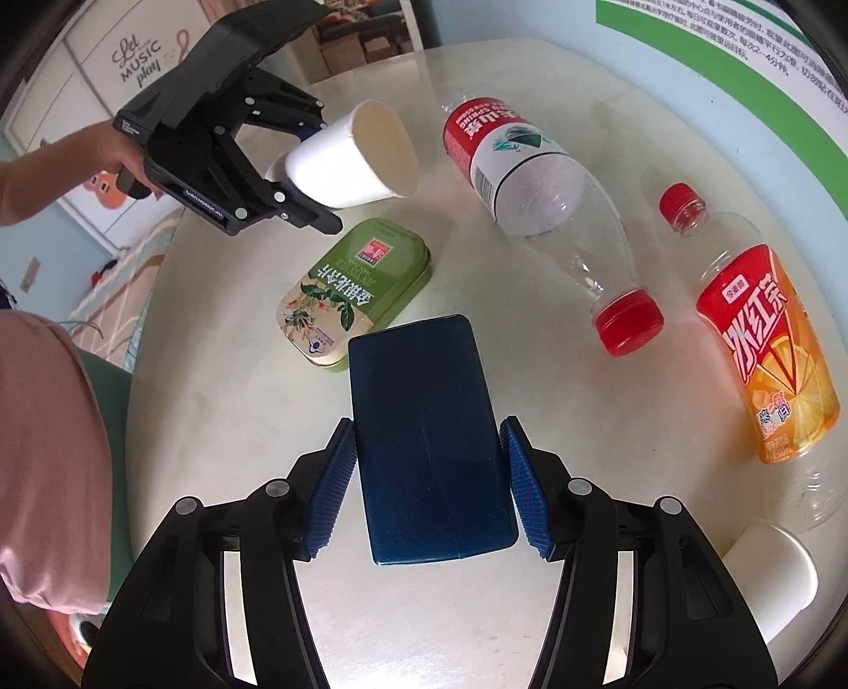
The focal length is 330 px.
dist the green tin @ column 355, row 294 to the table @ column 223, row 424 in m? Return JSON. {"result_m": 0.125}
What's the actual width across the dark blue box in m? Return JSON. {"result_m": 0.049}
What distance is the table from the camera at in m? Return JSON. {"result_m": 0.179}
